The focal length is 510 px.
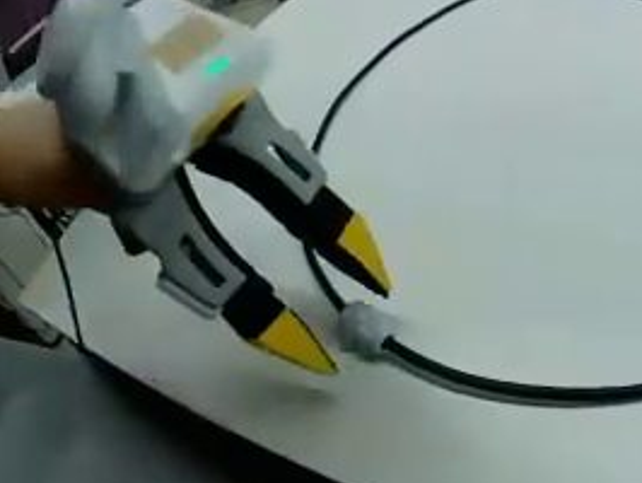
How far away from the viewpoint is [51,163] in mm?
198

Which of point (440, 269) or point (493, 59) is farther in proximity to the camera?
point (493, 59)

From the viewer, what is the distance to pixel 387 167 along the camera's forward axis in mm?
372

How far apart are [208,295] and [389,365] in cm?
10.3

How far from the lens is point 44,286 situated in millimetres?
532

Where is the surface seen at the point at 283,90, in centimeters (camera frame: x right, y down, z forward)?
(-4.6, -16.8, 55.2)

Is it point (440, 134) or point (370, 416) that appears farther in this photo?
point (440, 134)

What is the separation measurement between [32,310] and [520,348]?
0.512m

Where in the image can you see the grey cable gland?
(368, 332)

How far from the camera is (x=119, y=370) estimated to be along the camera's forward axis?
376 millimetres

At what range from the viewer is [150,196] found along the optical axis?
0.671 ft

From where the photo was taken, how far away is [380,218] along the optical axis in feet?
1.112

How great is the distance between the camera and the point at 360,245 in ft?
0.834

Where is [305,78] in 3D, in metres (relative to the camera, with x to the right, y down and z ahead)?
(-0.022, -0.181, 0.549)

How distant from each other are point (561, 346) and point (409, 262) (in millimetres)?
108

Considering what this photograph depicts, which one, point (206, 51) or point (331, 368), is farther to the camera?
point (331, 368)

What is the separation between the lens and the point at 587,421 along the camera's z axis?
0.191 meters

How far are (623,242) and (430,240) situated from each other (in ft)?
0.378
